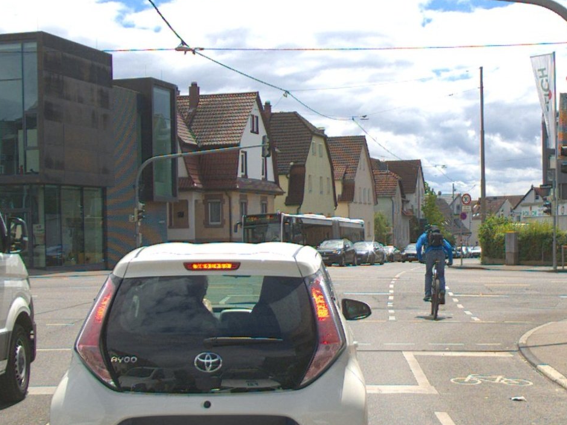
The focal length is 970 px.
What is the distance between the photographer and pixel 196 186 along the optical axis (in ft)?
200

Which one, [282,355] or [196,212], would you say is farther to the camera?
[196,212]

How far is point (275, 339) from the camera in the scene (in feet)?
15.9

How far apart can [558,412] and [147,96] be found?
45.3 metres

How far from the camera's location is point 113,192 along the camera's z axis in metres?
49.0

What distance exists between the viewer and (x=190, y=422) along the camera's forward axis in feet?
15.5

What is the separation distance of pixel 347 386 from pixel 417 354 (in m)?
8.07

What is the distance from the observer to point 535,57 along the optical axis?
174 ft

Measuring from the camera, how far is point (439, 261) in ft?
62.5

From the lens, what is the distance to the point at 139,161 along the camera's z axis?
52.0 m

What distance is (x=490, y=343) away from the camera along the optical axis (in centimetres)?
1420

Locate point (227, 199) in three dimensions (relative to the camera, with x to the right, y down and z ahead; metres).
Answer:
(-3.51, -0.78, 62.39)

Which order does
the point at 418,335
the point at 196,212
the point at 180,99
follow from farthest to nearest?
the point at 180,99
the point at 196,212
the point at 418,335

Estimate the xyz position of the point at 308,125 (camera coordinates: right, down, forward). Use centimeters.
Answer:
(207, -670, 7948)

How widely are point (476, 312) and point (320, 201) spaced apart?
59.6 meters

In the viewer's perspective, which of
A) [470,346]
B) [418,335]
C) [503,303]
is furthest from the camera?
[503,303]

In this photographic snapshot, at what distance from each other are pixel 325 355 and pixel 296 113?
75514 millimetres

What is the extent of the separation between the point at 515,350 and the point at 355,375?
906cm

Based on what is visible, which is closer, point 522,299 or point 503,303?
point 503,303

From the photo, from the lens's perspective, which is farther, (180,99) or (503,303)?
(180,99)

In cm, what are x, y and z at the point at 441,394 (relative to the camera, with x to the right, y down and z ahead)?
(157, 173, 959)

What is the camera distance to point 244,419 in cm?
475

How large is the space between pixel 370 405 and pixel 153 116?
159ft
